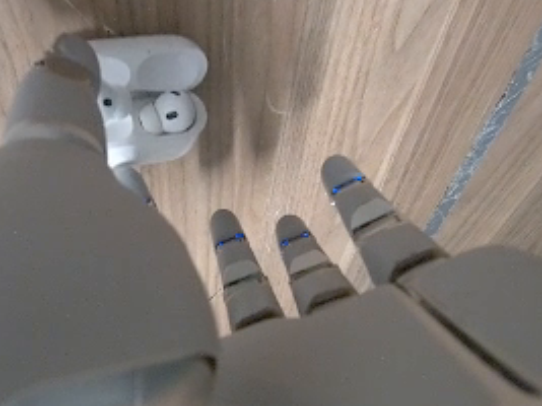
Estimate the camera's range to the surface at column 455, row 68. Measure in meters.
It's roughly 0.271 m from the lens.
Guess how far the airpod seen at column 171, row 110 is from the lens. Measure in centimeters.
16.2 cm.
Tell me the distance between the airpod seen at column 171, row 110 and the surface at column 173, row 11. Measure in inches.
1.5 in or so.
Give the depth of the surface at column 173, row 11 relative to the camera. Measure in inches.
6.7 in from the camera.
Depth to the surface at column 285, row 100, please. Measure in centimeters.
I'd estimate 23.1 cm.
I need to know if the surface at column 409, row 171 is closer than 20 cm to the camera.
no
